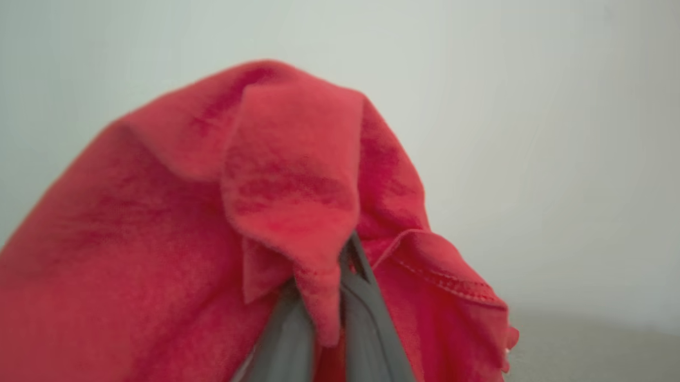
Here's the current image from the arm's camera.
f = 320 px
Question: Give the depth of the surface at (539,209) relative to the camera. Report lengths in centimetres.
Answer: 58.5 centimetres

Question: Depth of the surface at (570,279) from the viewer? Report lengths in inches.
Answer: 21.9 inches

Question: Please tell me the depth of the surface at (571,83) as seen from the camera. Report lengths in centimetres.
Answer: 52.4 centimetres

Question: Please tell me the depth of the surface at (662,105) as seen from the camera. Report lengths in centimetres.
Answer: 52.7 centimetres

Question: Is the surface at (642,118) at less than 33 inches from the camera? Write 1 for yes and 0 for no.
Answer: 1

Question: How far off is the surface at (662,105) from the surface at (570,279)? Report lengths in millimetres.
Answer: 338 millimetres

